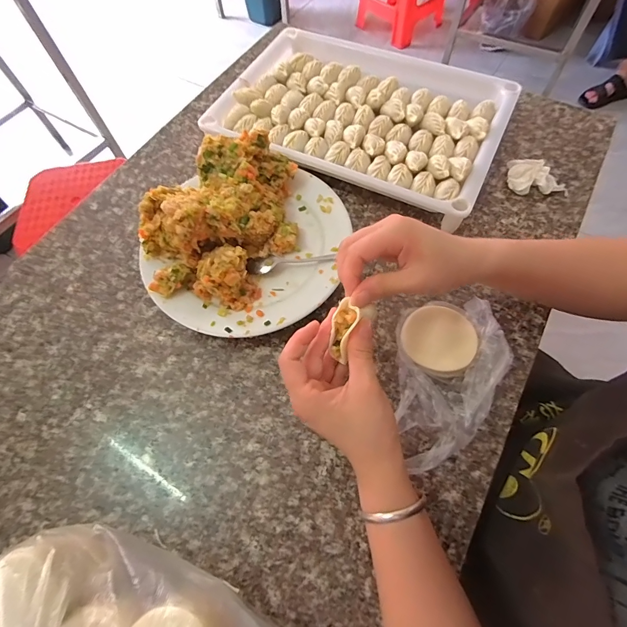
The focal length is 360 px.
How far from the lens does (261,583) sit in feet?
0.999

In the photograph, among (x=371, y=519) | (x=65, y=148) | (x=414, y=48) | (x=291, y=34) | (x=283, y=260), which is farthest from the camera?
(x=414, y=48)

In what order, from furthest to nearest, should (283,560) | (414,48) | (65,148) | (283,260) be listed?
(414,48)
(65,148)
(283,260)
(283,560)

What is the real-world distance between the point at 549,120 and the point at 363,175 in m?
0.324

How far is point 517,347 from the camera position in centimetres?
38.3

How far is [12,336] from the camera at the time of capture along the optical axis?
1.352 feet

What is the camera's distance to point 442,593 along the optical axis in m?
0.248

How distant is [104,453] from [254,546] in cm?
17.3

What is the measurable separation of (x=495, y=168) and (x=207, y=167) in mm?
384

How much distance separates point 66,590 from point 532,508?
370 mm

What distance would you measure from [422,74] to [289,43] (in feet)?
0.721

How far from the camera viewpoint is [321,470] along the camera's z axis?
0.340 m

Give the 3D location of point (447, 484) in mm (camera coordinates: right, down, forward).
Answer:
(124, 158, 332)

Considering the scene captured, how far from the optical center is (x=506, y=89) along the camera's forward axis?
500mm

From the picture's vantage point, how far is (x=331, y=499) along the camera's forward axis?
330mm

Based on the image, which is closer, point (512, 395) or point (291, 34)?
point (512, 395)

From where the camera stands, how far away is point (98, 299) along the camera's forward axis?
429 mm

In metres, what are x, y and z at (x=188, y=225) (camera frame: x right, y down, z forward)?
(-0.129, -0.091, 0.370)

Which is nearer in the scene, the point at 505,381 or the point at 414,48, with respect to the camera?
the point at 505,381

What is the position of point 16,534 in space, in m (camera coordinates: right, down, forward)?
(-0.271, 0.202, 0.326)

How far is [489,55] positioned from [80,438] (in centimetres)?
217.4

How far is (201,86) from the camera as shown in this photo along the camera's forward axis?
5.989 feet
